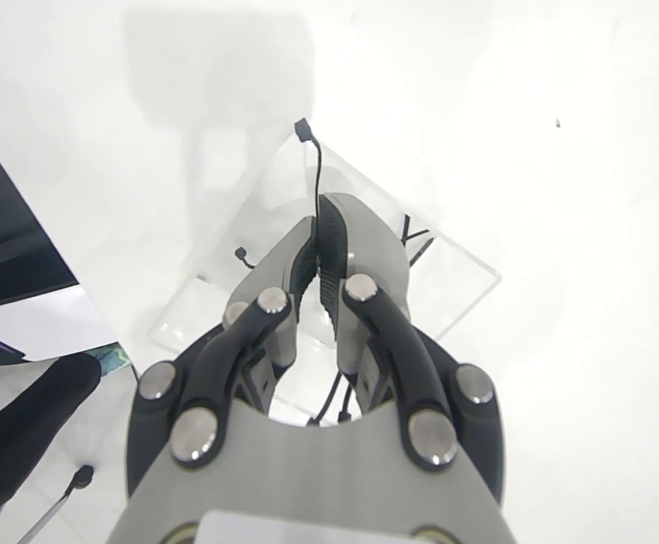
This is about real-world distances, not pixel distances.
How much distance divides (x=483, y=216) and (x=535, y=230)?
0.094 ft

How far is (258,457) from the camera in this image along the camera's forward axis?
0.063 meters

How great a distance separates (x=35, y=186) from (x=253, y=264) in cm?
9.7

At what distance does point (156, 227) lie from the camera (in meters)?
0.139

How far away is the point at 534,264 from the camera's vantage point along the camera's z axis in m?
0.169

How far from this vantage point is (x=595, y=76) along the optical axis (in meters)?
0.122

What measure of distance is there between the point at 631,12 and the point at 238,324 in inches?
7.30

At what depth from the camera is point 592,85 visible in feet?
0.407

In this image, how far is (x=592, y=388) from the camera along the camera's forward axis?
21.9 cm

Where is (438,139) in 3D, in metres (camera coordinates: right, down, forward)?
(0.047, -0.059, 0.130)

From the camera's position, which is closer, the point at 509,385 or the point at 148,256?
the point at 148,256

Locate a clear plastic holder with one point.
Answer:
(453, 267)

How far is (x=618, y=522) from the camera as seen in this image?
302 mm

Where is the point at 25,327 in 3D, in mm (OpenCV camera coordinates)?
(-497, 83, 523)

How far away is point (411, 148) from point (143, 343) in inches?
6.52

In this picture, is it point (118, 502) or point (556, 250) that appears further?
point (118, 502)

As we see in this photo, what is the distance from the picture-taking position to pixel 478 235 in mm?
157

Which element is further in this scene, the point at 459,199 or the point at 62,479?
the point at 62,479

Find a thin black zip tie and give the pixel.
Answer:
(303, 131)
